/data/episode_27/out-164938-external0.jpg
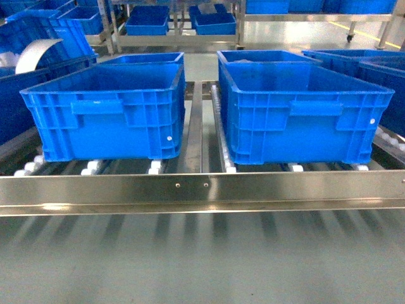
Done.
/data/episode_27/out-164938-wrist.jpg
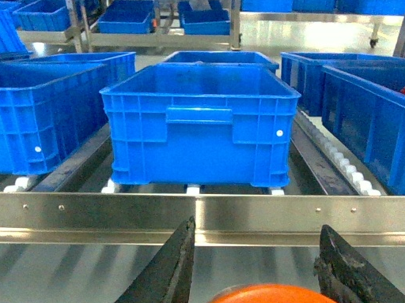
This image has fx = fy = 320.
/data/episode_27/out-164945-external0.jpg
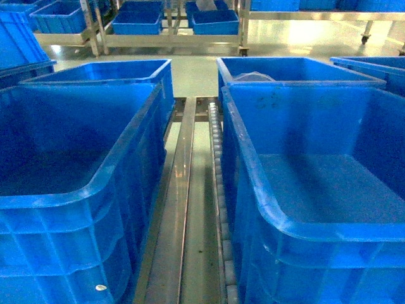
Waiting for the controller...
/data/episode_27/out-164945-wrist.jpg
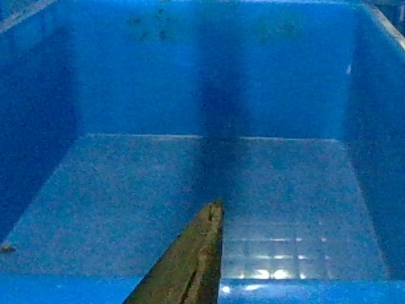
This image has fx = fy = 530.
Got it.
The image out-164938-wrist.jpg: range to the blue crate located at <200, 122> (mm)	499
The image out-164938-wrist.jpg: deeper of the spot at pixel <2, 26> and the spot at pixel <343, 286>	spot at pixel <2, 26>
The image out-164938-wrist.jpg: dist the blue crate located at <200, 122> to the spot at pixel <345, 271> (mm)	432
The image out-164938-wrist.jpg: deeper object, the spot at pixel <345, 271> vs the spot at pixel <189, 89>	spot at pixel <189, 89>
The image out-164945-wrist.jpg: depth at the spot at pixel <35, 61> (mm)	476
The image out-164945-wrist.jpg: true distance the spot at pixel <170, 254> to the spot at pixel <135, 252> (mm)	356
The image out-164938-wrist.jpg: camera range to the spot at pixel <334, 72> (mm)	783
